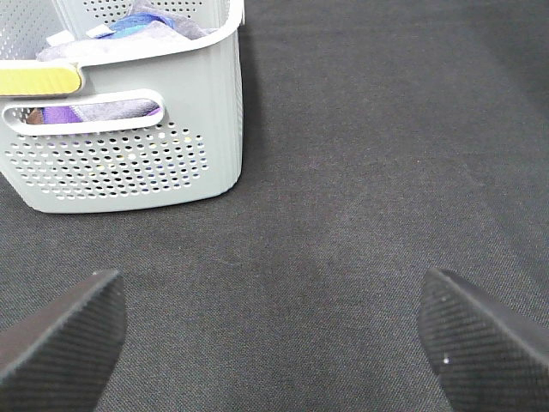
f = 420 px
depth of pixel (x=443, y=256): 39.1 cm
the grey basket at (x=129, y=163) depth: 36.9 cm
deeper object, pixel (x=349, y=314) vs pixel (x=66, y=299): Pixel (x=349, y=314)
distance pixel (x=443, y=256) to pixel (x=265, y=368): 19.0 cm
